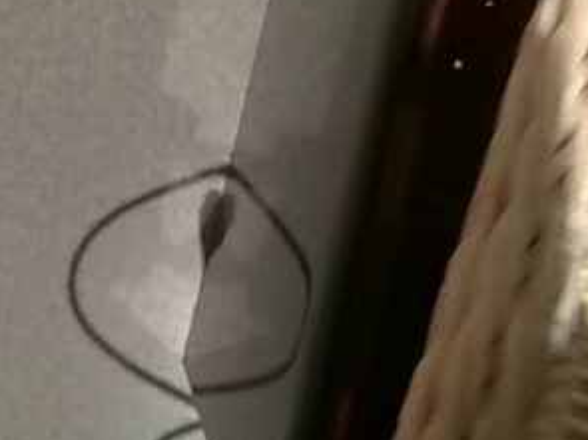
Operator: Report the depth value at point (28,72). (Unit: centimetres)
Robot: 53.2 cm.
Operator: Report the depth value at point (48,58). (Unit: centimetres)
Robot: 53.2 cm.
Operator: Report the depth value at point (76,212). (Unit: centimetres)
Robot: 52.8 cm.
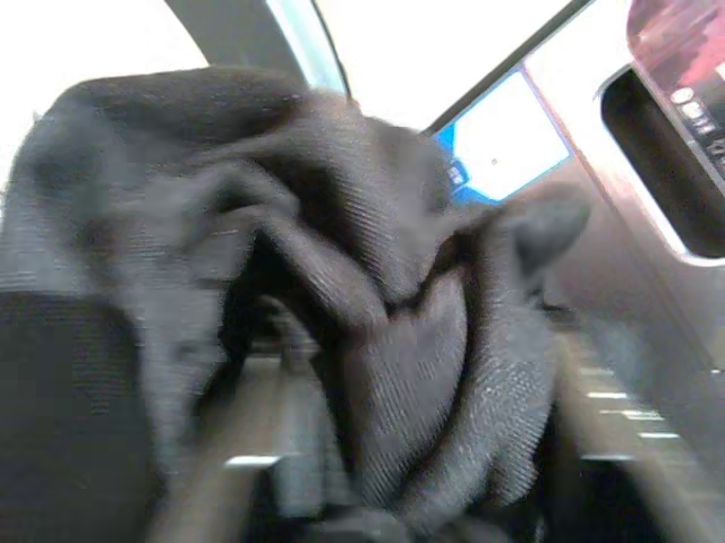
Operator: Report the depth value at point (518,446). (Unit: centimetres)
Robot: 7.3 cm.
Operator: Report the depth value at point (522,491). (Unit: centimetres)
Robot: 7.3 cm.
